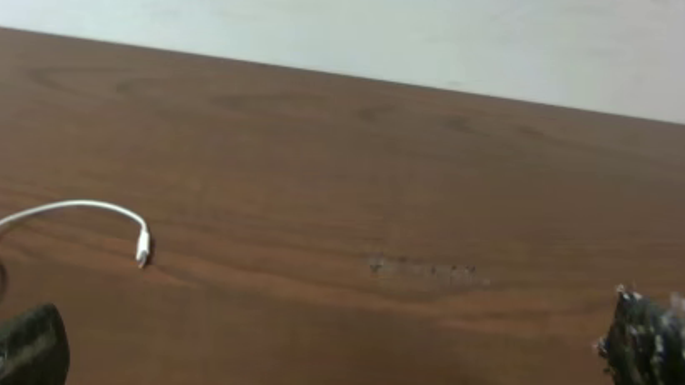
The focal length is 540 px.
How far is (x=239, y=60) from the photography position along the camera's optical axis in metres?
0.605

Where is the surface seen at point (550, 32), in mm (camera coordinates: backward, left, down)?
(-575, -223, -171)

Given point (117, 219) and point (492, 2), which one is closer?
point (117, 219)

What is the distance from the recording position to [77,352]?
0.908ft

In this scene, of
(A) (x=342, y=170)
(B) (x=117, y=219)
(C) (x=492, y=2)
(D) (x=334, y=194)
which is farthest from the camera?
(C) (x=492, y=2)

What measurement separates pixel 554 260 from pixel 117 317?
0.290 meters

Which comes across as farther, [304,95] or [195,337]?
[304,95]

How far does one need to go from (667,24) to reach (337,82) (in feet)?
1.151

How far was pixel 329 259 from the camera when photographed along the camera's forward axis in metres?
0.361

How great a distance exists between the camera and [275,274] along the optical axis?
1.123 feet

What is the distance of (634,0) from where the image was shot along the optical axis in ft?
1.810

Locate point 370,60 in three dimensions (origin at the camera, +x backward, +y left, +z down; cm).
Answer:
(-60.2, -3.2, -14.8)

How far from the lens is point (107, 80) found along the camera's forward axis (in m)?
0.524

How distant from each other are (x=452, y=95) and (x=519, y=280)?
0.290 metres

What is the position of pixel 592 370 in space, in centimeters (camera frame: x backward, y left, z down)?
(-31.4, -14.1, 10.0)

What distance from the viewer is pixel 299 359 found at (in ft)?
0.962

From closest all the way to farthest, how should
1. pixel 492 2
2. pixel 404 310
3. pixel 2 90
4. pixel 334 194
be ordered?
pixel 404 310
pixel 334 194
pixel 2 90
pixel 492 2

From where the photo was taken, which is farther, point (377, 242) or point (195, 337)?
point (377, 242)

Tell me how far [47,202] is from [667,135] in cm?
60.6

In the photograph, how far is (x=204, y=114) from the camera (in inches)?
19.54

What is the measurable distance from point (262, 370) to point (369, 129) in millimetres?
285

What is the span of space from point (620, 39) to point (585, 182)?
0.195 meters

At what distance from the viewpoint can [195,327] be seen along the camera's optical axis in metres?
0.300
